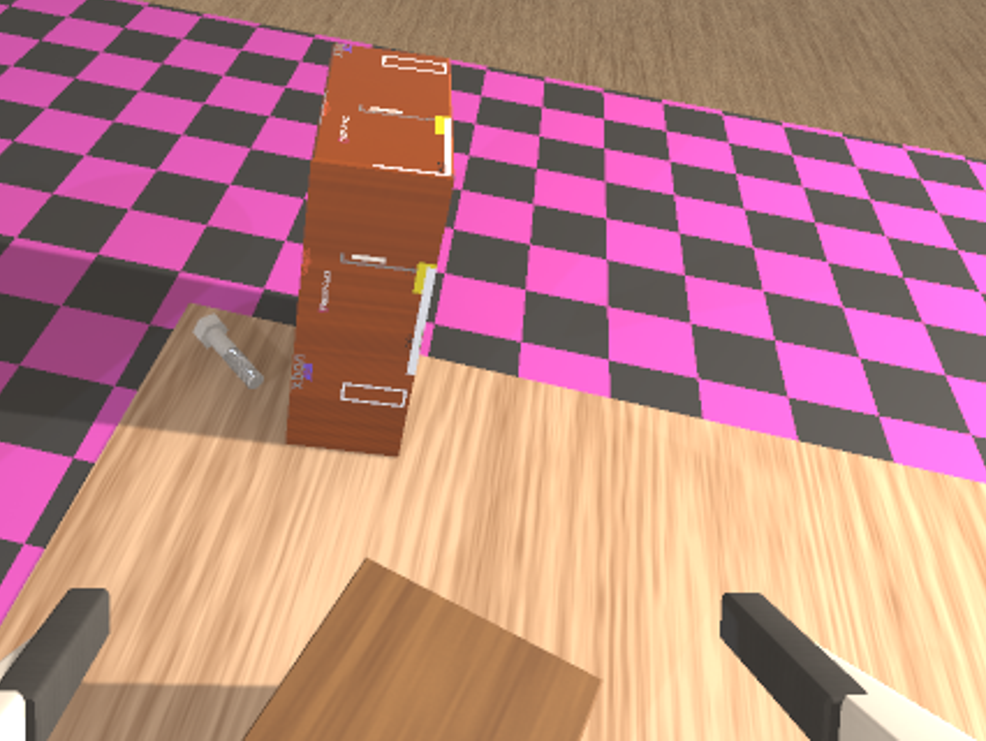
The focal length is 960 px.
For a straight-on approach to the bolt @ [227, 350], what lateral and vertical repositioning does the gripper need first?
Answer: left by 4.9 centimetres, then up by 1.6 centimetres
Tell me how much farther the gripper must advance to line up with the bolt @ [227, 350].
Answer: about 16.9 centimetres
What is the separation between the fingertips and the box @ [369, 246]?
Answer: about 11.7 centimetres
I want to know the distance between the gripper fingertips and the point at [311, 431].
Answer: about 14.4 centimetres
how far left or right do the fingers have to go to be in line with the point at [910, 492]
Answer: right by 16.7 centimetres
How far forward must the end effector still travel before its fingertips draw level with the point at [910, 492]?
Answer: about 15.8 centimetres
